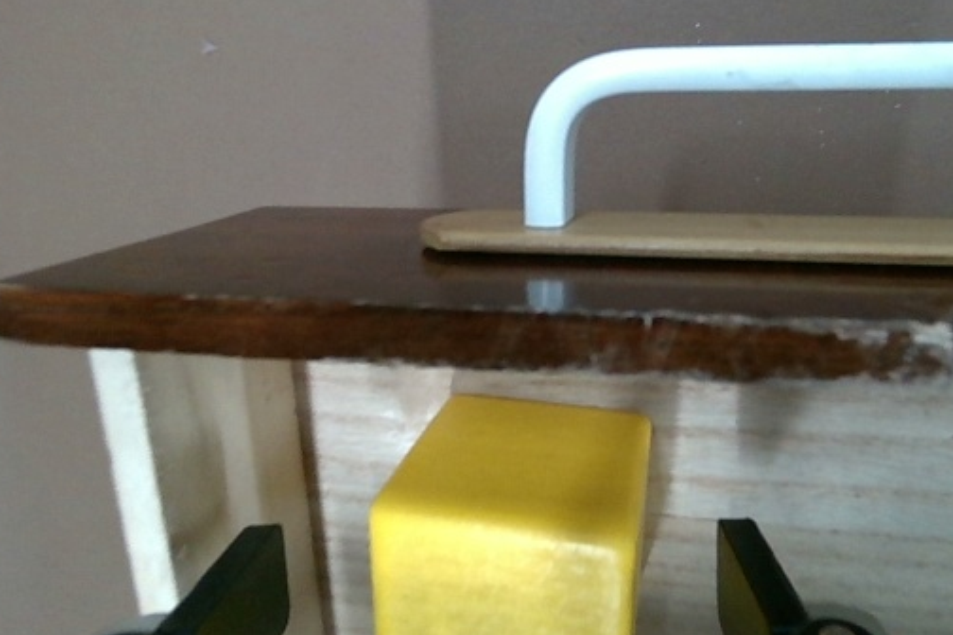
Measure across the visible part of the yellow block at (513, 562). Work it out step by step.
Physical span ≈ 4.8 cm
Edge pixels: (372, 551), (637, 573)
Span in the image = √((637 - 372)² + (573 - 551)²) = 266 px
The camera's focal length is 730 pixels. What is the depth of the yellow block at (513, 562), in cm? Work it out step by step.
Depth = focal length × physical span / span in the image = 730 × 4.8 / 266 = 13.2 cm
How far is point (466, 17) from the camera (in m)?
0.260
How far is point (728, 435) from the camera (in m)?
0.167
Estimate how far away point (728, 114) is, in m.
0.253
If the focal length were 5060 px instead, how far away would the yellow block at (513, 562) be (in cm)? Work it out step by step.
Depth = focal length × physical span / span in the image = 5060 × 4.8 / 266 = 91.3 cm
